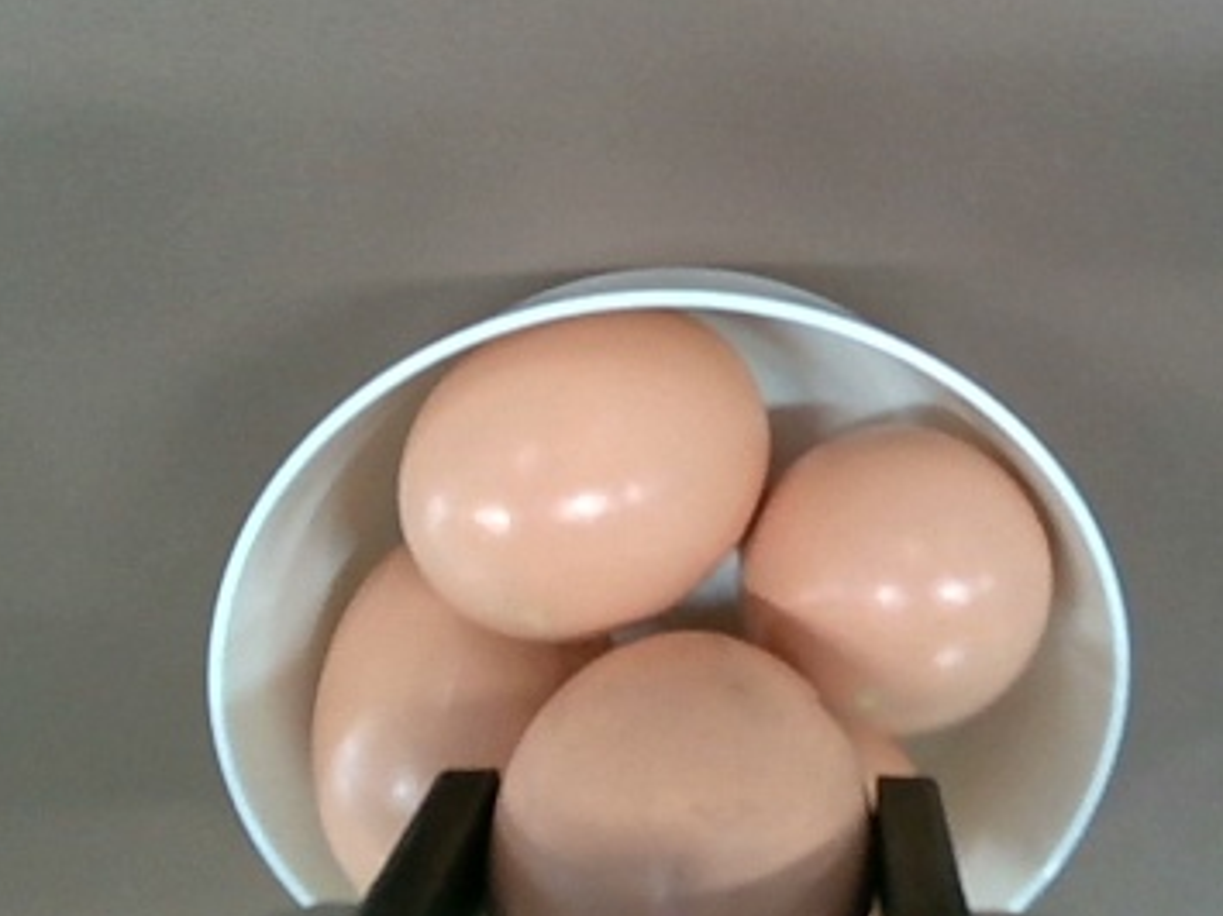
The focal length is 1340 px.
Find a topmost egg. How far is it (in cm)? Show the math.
Position in the image: (583, 459)
Edge pixels: (401, 521), (765, 430)
Span in pixels = √((765 − 401)² + (521 − 430)²) = 375 px
Physical span ≈ 4.6 cm
Distance = focal length × physical span / span in pixels = 1340 × 4.6 / 375 = 16.4 cm
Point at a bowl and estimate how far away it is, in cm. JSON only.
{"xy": [1028, 762], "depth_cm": 19.0}
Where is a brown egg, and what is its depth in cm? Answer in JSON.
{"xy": [683, 831], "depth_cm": 13.7}
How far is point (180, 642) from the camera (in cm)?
21.7
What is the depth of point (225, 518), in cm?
21.0
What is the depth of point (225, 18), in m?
0.182
